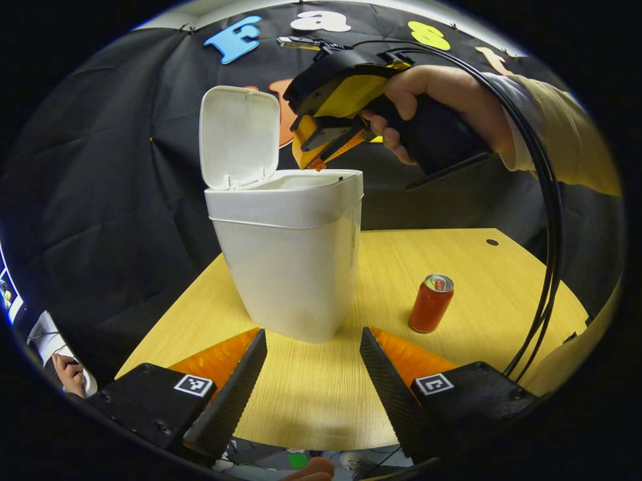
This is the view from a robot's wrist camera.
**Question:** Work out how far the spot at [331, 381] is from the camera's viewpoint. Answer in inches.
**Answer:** 10

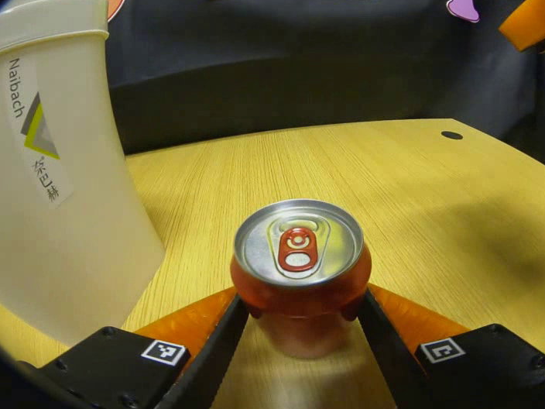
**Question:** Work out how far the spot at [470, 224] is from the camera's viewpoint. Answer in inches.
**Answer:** 8

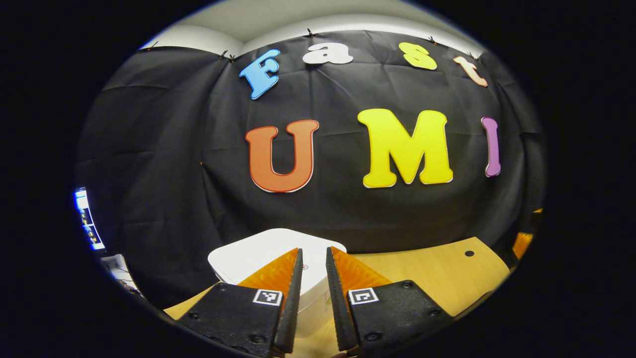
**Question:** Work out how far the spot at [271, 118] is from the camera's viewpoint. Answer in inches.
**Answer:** 22

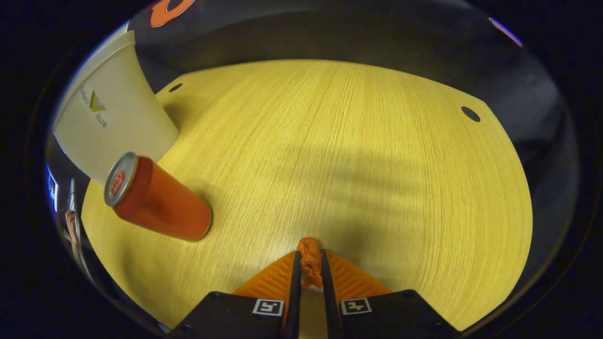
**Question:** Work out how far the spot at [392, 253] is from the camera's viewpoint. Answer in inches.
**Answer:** 5

